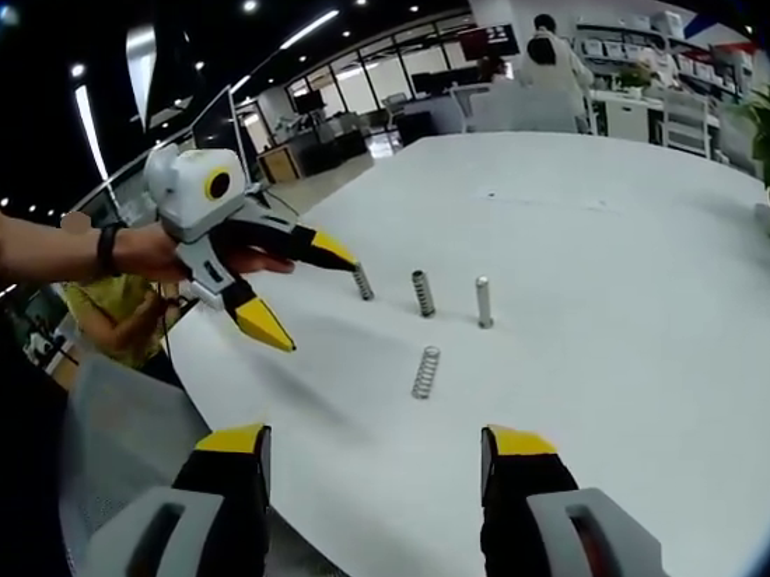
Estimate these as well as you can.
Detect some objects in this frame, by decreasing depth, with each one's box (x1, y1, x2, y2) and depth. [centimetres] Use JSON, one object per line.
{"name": "computer monitor", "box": [294, 91, 325, 115], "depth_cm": 428.2}
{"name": "white chair", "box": [449, 84, 494, 133], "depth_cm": 180.9}
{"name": "white chair", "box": [469, 83, 524, 133], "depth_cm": 96.5}
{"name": "white chair", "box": [512, 87, 581, 133], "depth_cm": 88.5}
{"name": "metal spring", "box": [353, 263, 375, 301], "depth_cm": 36.8}
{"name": "metal spring", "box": [412, 270, 435, 318], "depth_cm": 30.2}
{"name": "metal spring", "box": [412, 346, 441, 399], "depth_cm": 28.0}

